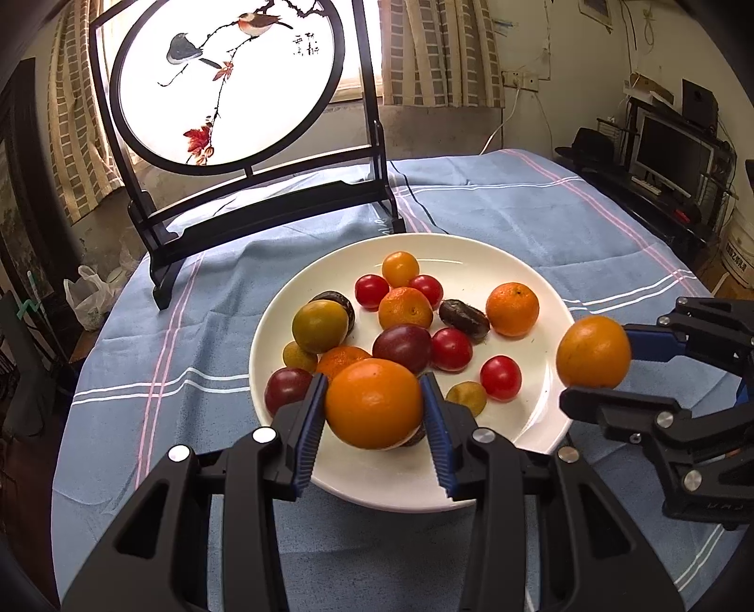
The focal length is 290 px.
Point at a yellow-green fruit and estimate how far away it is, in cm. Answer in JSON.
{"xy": [320, 324], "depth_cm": 19.3}
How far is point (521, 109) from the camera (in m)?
0.862
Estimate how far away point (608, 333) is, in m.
0.090
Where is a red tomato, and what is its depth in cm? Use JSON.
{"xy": [501, 373], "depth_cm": 17.5}
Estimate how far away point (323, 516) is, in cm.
14.6
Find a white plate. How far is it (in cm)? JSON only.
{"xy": [396, 481], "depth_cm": 15.2}
